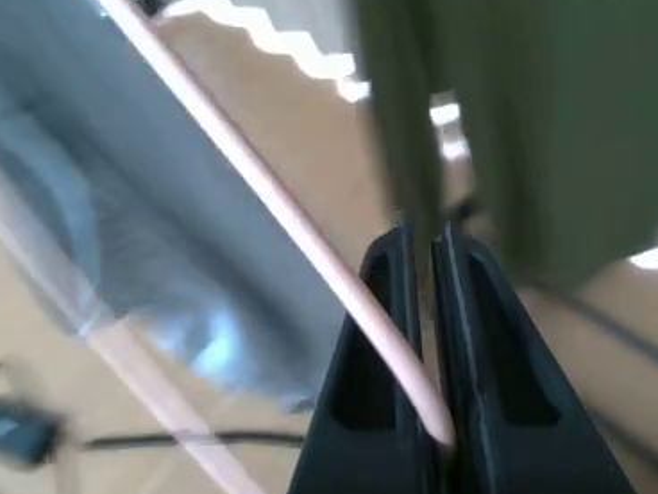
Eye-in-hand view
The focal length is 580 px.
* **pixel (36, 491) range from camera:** 125 centimetres
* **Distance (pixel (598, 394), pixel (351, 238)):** 57 centimetres
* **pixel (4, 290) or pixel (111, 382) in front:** pixel (111, 382)
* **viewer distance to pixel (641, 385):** 95 centimetres
